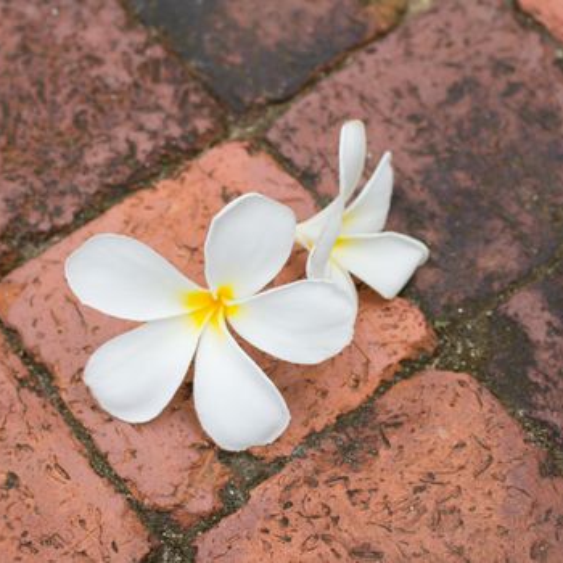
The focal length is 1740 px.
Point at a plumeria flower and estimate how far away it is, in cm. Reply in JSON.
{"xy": [206, 322], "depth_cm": 48.4}
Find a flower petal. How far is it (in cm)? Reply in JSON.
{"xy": [126, 279], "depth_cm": 47.1}
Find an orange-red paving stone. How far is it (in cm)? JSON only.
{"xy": [180, 237], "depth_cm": 52.8}
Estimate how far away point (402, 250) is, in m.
0.51
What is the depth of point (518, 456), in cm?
49.7
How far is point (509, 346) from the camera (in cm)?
51.7
